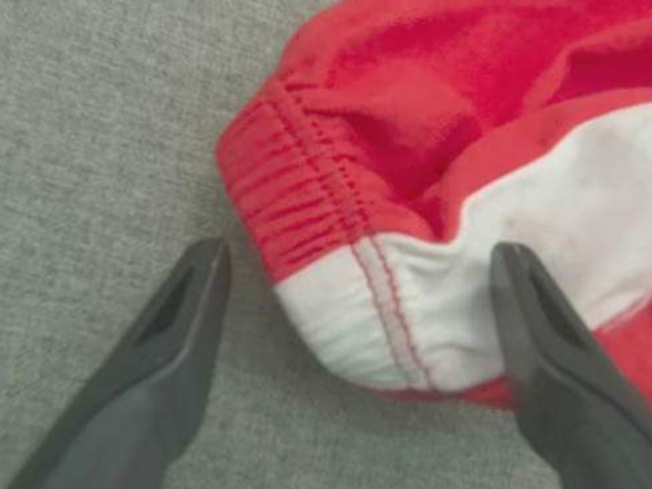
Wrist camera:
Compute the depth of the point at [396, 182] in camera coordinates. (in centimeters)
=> 11.1 cm, roughly.
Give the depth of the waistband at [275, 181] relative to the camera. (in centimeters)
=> Roughly 9.9 cm from the viewpoint.
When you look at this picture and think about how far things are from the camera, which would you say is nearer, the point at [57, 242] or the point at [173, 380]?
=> The point at [173, 380] is nearer.
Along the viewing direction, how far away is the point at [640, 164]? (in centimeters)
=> About 10.3 cm.
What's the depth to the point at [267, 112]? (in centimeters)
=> 10.3 cm.
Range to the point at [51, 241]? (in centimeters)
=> It's 10.7 cm away.
